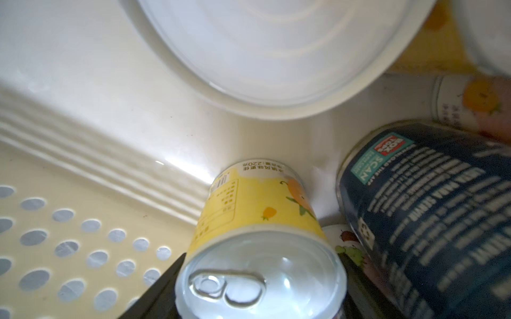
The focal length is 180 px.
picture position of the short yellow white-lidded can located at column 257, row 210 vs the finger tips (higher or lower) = higher
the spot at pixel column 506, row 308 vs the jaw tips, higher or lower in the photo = lower
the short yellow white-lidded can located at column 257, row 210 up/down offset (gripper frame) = 3.7 centimeters up
